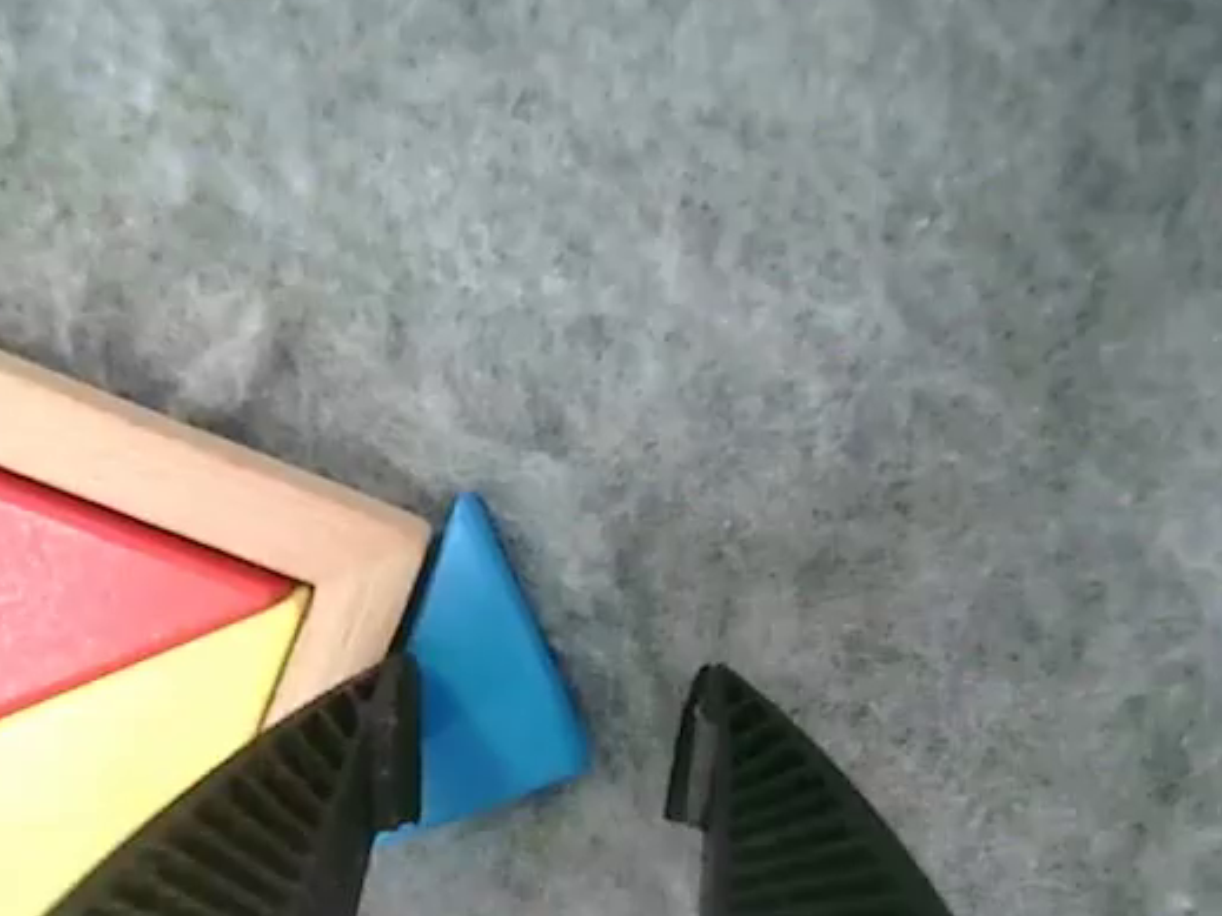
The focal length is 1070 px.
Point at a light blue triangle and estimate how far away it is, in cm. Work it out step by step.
Pixel: (483, 676)
Edge pixels: (418, 667), (570, 688)
Size in the image = sqrt((570 - 418)^2 + (688 - 667)^2) = 153 px
Physical size: about 1.7 cm
Depth = focal length * physical size / size in the image = 1070 * 1.7 / 153 = 11.9 cm
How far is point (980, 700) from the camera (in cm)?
13.1
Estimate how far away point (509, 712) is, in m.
0.121
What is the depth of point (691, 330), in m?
0.121
